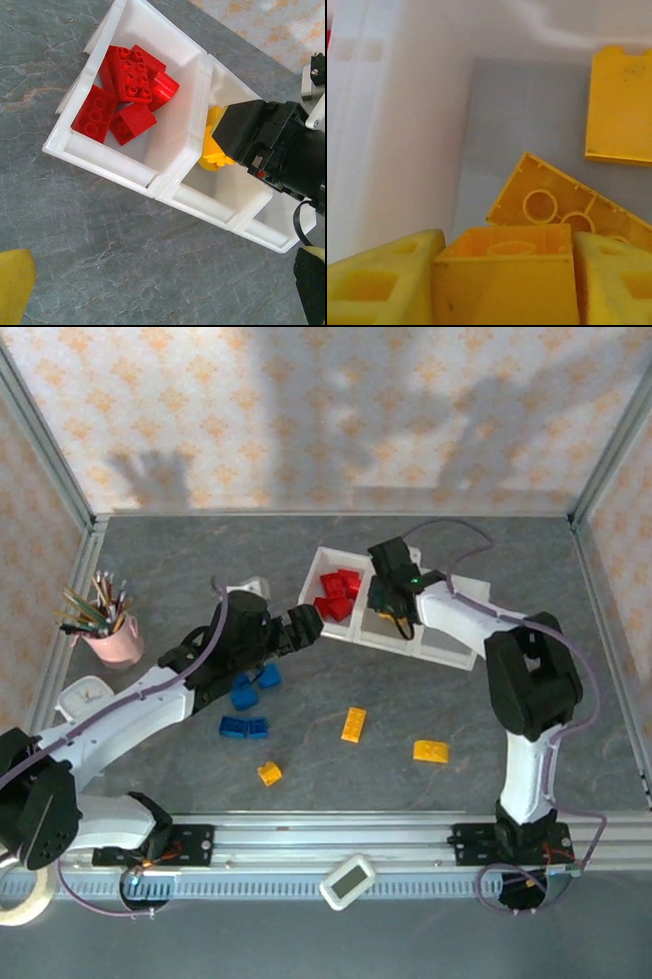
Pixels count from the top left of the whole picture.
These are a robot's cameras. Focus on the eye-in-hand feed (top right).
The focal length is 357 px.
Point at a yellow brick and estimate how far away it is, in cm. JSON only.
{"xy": [506, 273], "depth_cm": 7.2}
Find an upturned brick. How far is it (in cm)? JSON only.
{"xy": [575, 214], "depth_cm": 13.3}
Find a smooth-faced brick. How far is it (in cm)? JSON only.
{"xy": [634, 107], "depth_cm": 12.7}
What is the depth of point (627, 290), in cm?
6.5
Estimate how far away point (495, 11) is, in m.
0.119
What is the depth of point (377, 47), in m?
0.098
